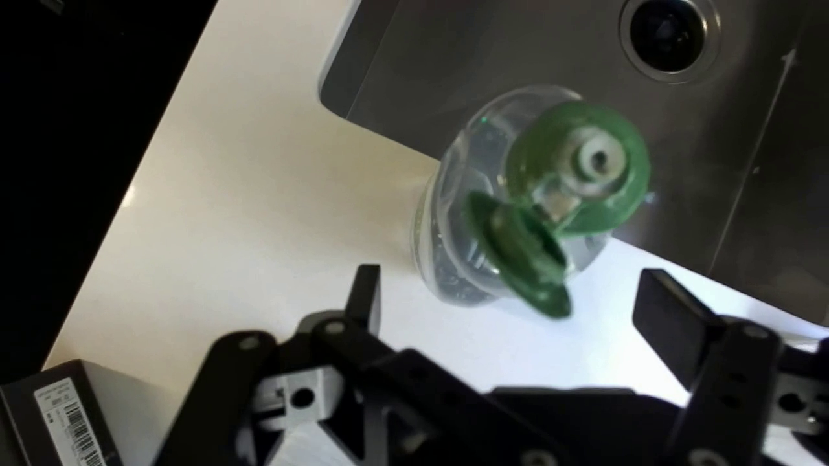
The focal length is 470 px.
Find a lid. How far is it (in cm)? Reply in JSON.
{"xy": [521, 248], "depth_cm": 7.8}
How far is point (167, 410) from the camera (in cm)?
30.3
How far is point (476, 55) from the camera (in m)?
0.506
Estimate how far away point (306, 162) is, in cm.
31.7
